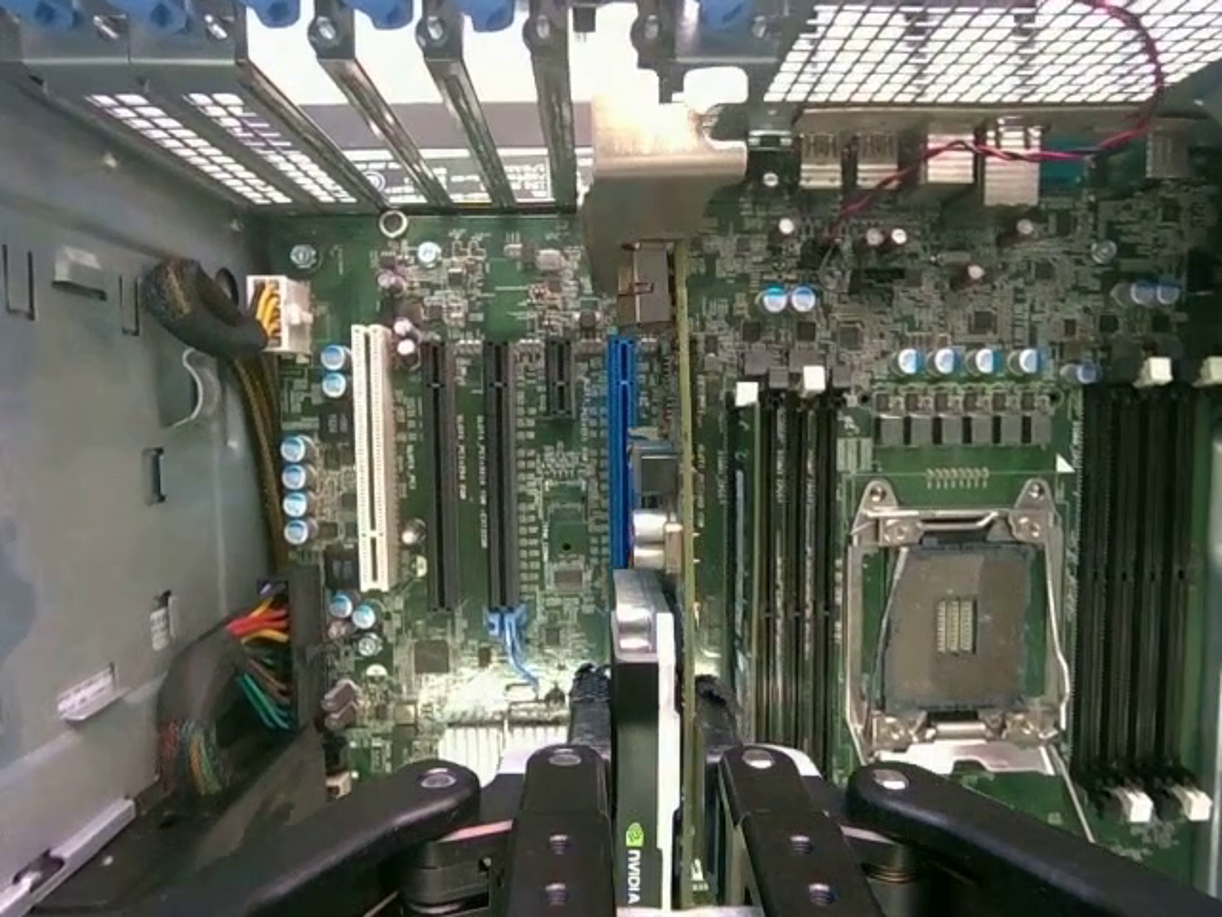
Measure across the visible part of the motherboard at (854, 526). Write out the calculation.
Actual span ≈ 31.2 cm
Edges: (294, 526), (1203, 526)
Apparent span = 1203 − 294 = 909 px
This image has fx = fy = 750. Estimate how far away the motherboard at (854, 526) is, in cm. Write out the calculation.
Distance from the camera = focal length × actual span ÷ apparent span = 750 × 31.2 ÷ 909 = 25.7 cm
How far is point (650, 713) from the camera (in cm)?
13.1
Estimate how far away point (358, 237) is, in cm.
24.9
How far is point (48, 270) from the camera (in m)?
0.158
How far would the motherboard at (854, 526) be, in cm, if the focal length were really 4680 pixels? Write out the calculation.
Distance from the camera = focal length × actual span ÷ apparent span = 4680 × 31.2 ÷ 909 = 160.6 cm
